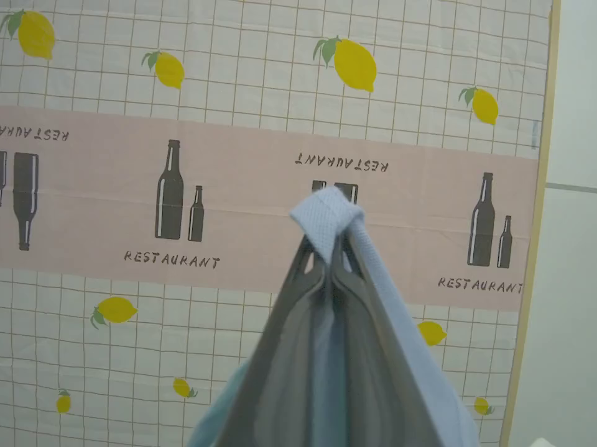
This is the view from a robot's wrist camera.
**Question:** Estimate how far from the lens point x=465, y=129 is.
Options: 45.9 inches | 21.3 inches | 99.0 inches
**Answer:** 21.3 inches

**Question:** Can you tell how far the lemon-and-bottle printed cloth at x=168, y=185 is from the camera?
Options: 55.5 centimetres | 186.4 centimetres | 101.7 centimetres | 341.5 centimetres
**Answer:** 55.5 centimetres

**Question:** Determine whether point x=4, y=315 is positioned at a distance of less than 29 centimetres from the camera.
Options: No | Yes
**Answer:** No

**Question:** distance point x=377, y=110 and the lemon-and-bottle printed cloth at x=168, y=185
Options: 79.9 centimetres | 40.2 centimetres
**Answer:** 40.2 centimetres

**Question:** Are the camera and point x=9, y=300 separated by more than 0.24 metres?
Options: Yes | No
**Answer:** Yes

